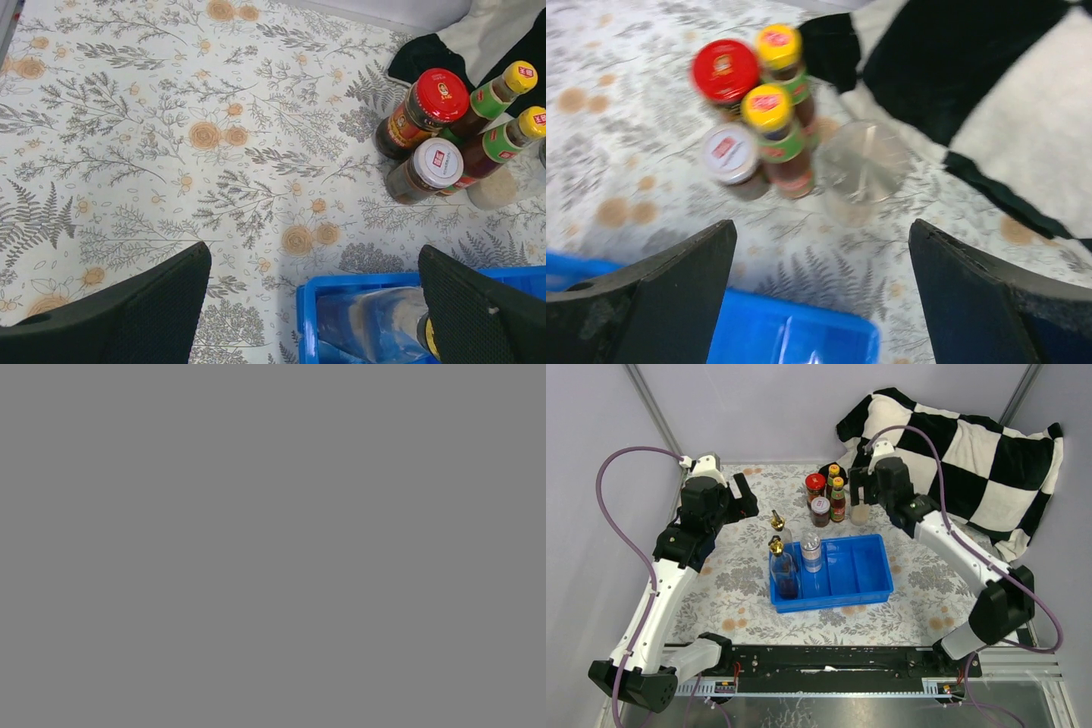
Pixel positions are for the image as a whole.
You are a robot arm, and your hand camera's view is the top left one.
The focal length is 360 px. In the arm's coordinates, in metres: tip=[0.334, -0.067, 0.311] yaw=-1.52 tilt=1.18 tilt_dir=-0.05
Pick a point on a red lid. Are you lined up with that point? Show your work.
Red lid: at (441, 95)
Where the gripper would land if it went straight down: (256, 291)
Gap right in the image ≈ 0.183 m
Gap up in the image ≈ 0.210 m
Image right, in the arm's axes = (cos(yaw), sin(yaw)) = (cos(-1.52), sin(-1.52)) = (0.051, -0.999)
Image up, in the arm's axes = (-sin(yaw), cos(yaw)) = (0.999, 0.051)
Move = gap right × image right + gap up × image up = 0.183 × (0.051, -0.999) + 0.210 × (0.999, 0.051) = (0.219, -0.172) m
Goal = tip + move = (0.334, -0.067) + (0.219, -0.172) = (0.553, -0.239) m
Length of the move = √(0.219² + (-0.172)²) = 0.278 m
Lined up (within 0.02 m)? 0.278 ≥ 0.02, so no
